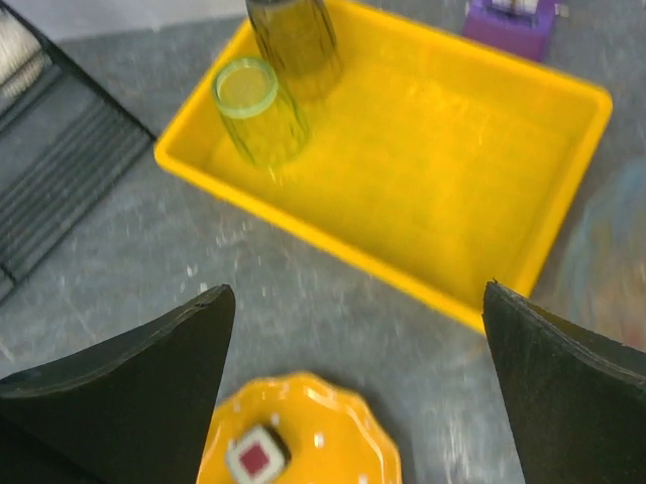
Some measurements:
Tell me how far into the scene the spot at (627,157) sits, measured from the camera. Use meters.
Roughly 0.411 meters.

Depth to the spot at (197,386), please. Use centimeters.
Roughly 11.9 centimeters.

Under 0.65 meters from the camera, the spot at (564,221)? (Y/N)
Y.

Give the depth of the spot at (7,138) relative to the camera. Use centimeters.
Roughly 56.8 centimeters.

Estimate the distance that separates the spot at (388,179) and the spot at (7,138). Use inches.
Roughly 18.6 inches.

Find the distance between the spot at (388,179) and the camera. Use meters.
Roughly 0.450 meters.

